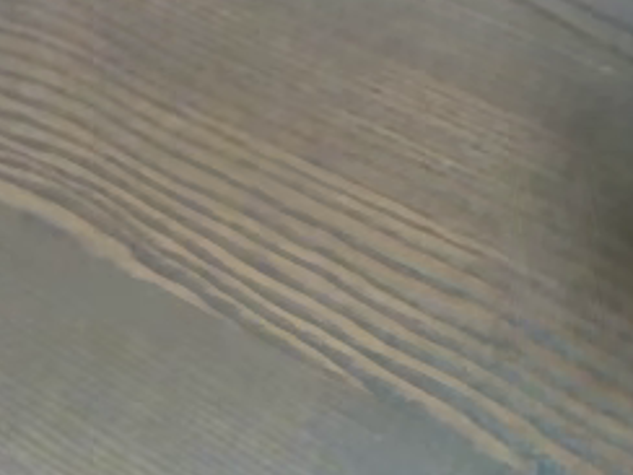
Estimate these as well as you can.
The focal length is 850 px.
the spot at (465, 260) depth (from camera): 15 inches.
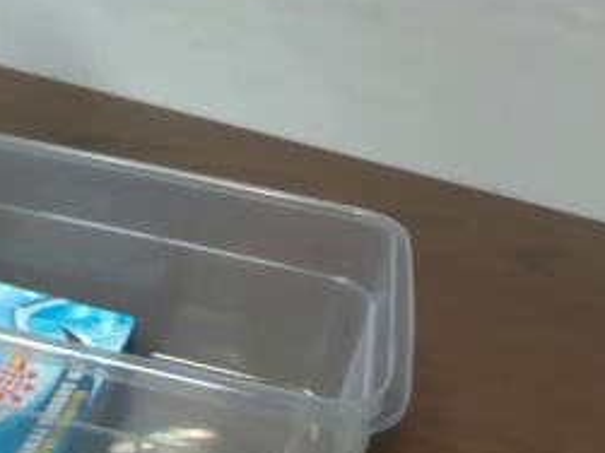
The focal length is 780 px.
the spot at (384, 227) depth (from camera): 12 inches.
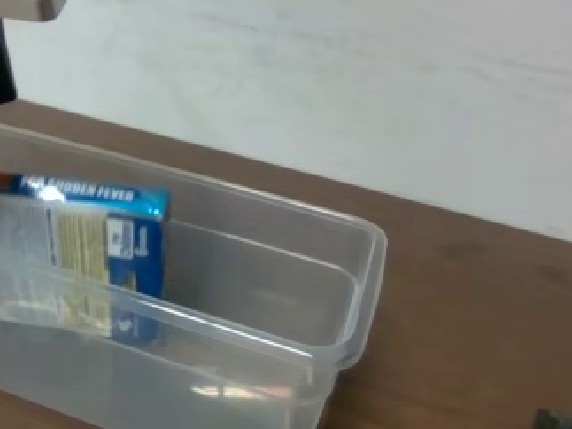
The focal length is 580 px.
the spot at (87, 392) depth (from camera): 11 inches.
